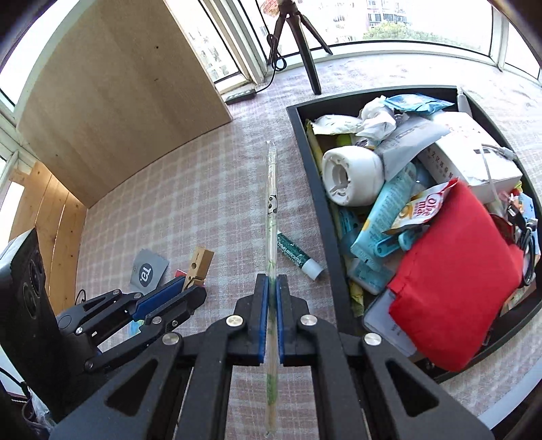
> Determine the distance from the green-and-white tube at (298, 254) to the tray at (325, 210). Answer in centimeters. Digits only.
5.4
> How far is pixel (346, 204) away from pixel (372, 103) (centimeters)? Digits only.
13.2
> Which is at less depth: the green-and-white tube at (298, 254) or pixel (439, 167)?
pixel (439, 167)
> Using depth, how far is pixel (220, 102) from pixel (439, 167) (centimeters)? Digits only.
34.2
> Length of the straight line joining pixel (353, 289) and pixel (157, 353) (centimeters)? Digits only.
16.2
